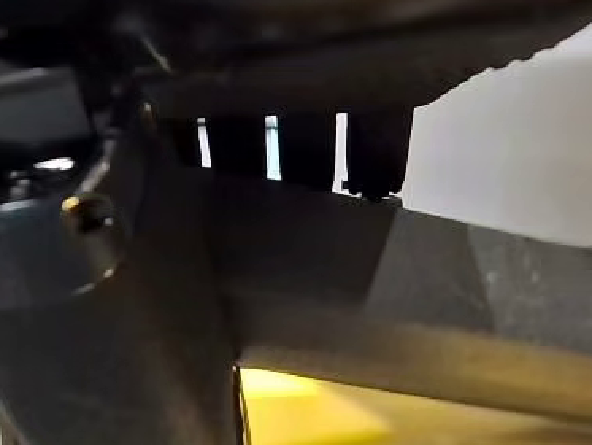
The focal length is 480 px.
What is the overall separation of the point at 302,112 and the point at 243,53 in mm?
17

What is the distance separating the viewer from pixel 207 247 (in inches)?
3.05

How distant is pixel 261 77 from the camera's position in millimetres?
62

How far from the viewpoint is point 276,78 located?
6.2 centimetres

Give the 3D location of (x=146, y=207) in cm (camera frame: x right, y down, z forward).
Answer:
(-1.9, -0.2, 5.9)

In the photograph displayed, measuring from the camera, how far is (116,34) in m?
0.055

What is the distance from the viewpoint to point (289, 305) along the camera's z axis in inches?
3.15

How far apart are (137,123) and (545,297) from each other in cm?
8.3

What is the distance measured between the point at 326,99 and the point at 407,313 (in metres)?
0.040

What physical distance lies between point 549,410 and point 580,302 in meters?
0.025

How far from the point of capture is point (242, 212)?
0.085 meters

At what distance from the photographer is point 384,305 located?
0.276ft

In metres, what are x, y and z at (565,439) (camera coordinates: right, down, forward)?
(0.098, 0.079, 0.180)

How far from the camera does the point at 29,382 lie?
0.200ft

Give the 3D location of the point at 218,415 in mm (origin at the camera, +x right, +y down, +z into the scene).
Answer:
(-13, 31, 77)

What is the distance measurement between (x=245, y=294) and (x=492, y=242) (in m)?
0.055

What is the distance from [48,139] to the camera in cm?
5.5

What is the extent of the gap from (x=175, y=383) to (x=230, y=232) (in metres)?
0.026

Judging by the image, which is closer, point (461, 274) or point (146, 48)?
point (146, 48)

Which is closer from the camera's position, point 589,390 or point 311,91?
point 311,91
